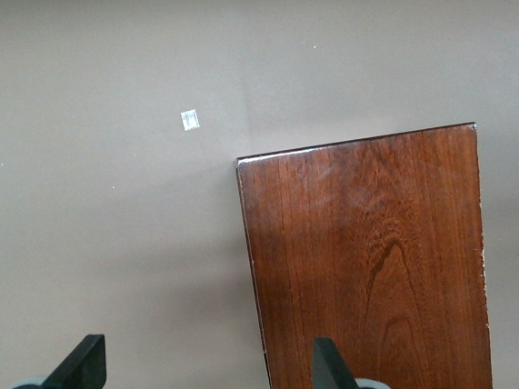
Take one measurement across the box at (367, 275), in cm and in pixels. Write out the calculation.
Physical size ~ 25.7 cm
Edges: (253, 283), (483, 268)
Size in the image = sqrt((483 - 253)**2 + (283 - 268)**2) = 230 px
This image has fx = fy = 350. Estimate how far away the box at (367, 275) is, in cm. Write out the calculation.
Distance from the camera = focal length * physical size / size in the image = 350 * 25.7 / 230 = 39.1 cm
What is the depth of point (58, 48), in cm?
54.1
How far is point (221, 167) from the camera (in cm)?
57.2
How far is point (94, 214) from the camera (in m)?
0.575
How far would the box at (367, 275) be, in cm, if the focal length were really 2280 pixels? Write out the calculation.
Distance from the camera = focal length * physical size / size in the image = 2280 * 25.7 / 230 = 254.8 cm
